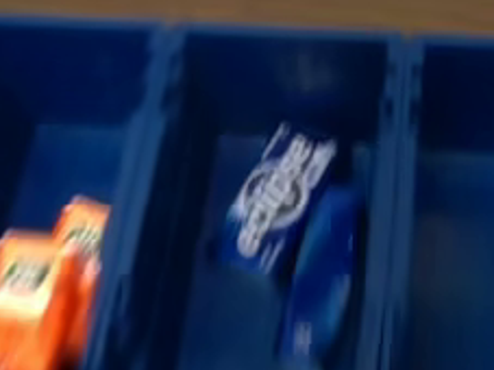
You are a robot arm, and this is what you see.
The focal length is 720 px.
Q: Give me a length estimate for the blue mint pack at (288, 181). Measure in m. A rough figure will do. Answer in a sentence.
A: The physical length of the blue mint pack at (288, 181) comes to roughly 0.07m.
